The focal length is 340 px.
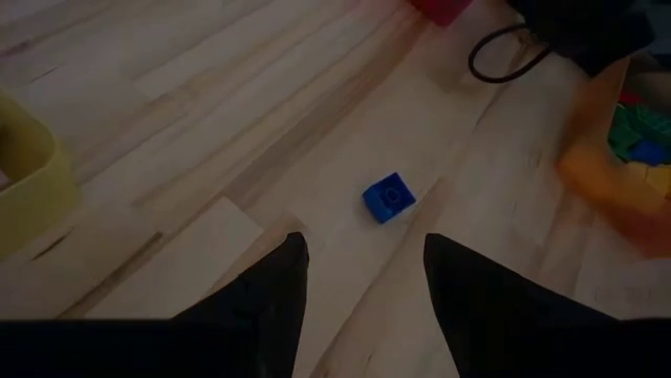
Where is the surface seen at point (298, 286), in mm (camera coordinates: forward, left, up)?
(90, 10, -25)

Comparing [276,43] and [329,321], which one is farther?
[276,43]

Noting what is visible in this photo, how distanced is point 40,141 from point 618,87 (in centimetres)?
56.7

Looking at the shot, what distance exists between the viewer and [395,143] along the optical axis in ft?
1.131

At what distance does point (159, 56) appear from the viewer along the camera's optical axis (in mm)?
291

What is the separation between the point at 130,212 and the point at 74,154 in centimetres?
5.8

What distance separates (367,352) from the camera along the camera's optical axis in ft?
0.843

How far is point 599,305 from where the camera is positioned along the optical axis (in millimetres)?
356

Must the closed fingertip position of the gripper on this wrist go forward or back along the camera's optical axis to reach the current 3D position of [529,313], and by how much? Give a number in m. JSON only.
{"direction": "back", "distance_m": 0.050}

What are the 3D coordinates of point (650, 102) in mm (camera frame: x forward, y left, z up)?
(509, -473, 136)

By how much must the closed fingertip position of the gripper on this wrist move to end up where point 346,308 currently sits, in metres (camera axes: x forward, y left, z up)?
(0.155, 0.003, -0.071)

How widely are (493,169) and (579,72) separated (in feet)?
0.984

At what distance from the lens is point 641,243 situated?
1.334 ft

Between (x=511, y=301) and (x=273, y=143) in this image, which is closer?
(x=511, y=301)

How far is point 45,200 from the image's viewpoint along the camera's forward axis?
0.191 m

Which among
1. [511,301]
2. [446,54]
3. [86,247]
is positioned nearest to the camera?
[511,301]

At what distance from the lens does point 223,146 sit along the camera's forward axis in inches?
11.02

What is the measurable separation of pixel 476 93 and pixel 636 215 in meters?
0.230

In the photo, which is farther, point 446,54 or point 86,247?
point 446,54

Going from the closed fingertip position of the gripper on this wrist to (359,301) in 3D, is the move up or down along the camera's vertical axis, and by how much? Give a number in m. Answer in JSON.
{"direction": "down", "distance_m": 0.068}

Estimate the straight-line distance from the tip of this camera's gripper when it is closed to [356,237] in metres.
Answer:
0.182

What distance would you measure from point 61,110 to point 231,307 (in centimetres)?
27.3

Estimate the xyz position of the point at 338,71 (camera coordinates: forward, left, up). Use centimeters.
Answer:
(35.5, 0.0, 12.6)

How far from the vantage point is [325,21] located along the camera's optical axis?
0.377 metres

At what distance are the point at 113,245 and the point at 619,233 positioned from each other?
0.529m

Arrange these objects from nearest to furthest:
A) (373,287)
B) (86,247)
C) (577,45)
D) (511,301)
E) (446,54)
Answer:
(511,301), (86,247), (373,287), (577,45), (446,54)

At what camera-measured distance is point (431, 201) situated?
0.332 m
